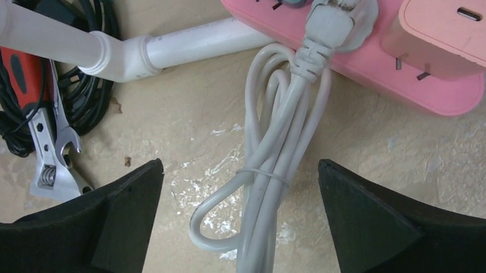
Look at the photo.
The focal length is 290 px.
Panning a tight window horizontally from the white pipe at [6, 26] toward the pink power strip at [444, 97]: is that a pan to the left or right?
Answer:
right
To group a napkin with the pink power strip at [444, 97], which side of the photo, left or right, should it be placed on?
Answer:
right
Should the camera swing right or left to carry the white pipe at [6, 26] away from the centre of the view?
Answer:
right
